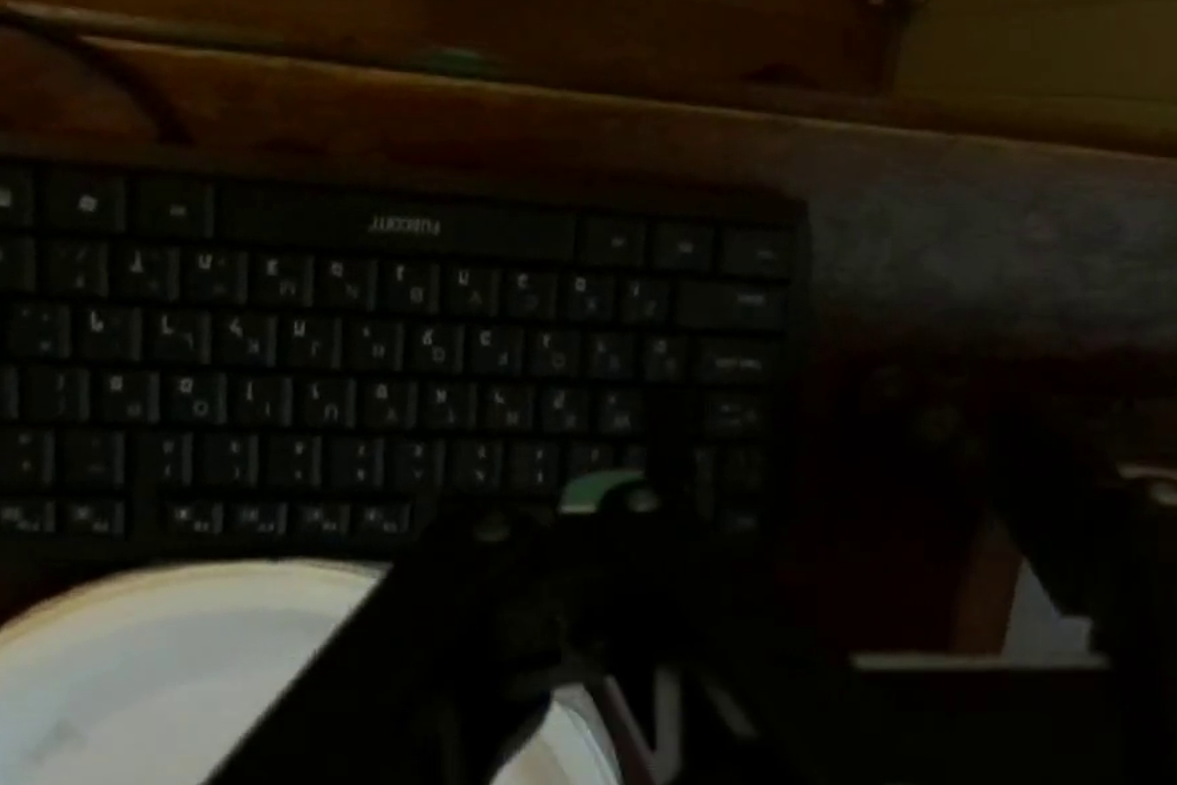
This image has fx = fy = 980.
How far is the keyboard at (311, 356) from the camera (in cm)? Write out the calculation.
Real span ≈ 12.8 cm
Edges: (311, 161), (311, 553)
Span in the image = 553 − 161 = 392 px
Depth = focal length × real span ÷ span in the image = 980 × 12.8 ÷ 392 = 32.0 cm
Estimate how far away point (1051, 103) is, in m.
1.036
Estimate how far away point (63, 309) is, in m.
0.291
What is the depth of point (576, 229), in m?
0.328
